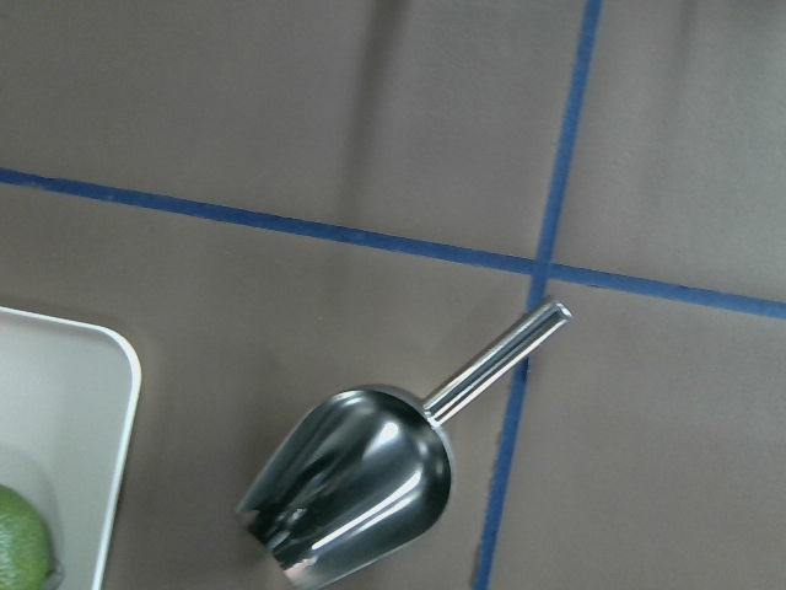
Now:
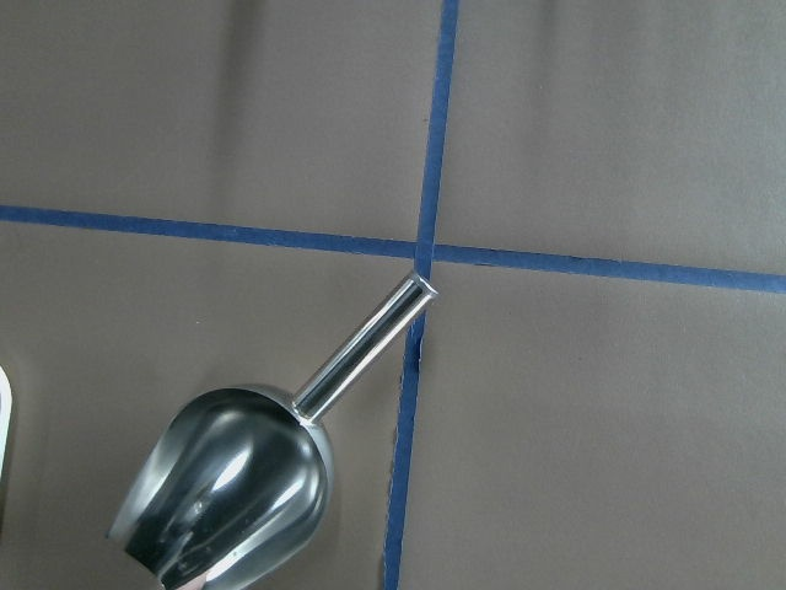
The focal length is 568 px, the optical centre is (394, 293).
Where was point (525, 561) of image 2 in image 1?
[610, 558]
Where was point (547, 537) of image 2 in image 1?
[632, 539]
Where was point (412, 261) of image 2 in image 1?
[528, 277]
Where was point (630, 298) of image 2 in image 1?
[730, 329]
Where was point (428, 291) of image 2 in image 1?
[563, 316]
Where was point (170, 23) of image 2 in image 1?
[307, 25]
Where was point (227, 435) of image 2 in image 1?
[357, 430]
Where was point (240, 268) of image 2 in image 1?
[363, 271]
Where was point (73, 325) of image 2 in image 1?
[199, 311]
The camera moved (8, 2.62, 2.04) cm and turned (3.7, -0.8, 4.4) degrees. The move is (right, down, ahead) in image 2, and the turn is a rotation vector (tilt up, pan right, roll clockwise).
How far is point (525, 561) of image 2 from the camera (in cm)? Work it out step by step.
In image 1: (610, 558)
Lens distortion: small
With the camera's turn undone = (610, 558) rotated by (-3.7, 0.8, -4.4) degrees = (648, 587)
Disparity in x = 648 - 525 = 123 px
Pixels from centre = 648 - 394 = 254 px
Depth = (focal length * move right - pixels from centre * move ahead) / disparity = (568 * 8 - 254 * 2.04) / 123 = (4544 - 518.16) / 123 = 4025.84 / 123 = 32.7 cm
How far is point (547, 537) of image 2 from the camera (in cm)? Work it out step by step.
In image 1: (632, 539)
Lens distortion: small
With the camera's turn undone = (632, 539) rotated by (-3.7, 0.8, -4.4) degrees = (669, 565)
Disparity in x = 669 - 547 = 122 px
Pixels from centre = 669 - 394 = 275 px
Depth = (focal length * move right - pixels from centre * move ahead) / disparity = (568 * 8 - 275 * 2.04) / 122 = (4544 - 561) / 122 = 3983 / 122 = 32.6 cm
